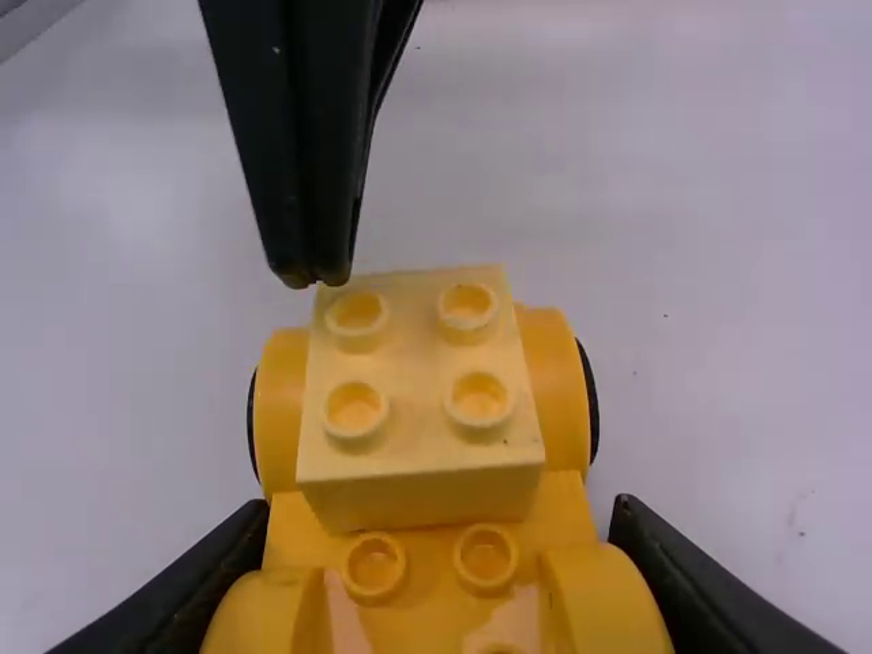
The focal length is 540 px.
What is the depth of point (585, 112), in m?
0.219
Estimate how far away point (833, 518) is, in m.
0.103
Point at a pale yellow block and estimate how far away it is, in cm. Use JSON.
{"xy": [418, 470], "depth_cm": 7.1}
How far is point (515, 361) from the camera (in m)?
0.081
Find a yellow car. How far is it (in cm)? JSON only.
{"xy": [552, 506], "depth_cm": 8.6}
